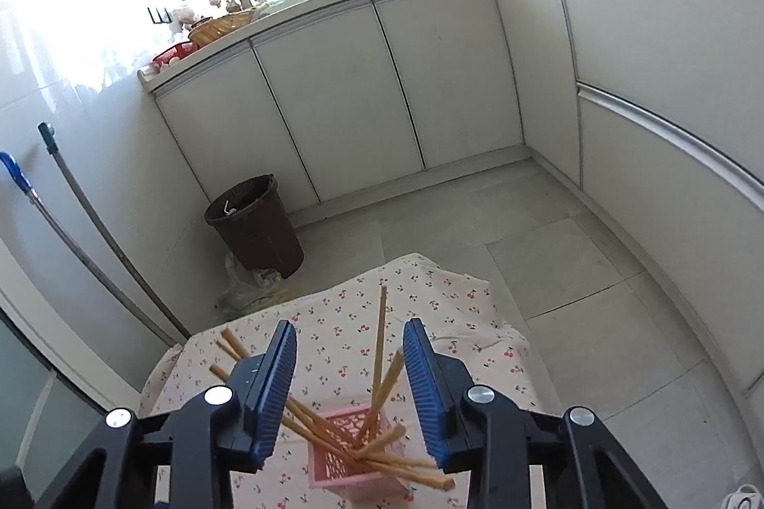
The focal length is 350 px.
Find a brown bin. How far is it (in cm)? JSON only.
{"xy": [259, 233], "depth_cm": 100.8}
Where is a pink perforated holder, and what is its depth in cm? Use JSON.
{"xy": [330, 472], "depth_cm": 27.1}
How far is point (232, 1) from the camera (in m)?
1.25
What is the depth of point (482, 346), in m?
0.41
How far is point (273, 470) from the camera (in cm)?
36.1
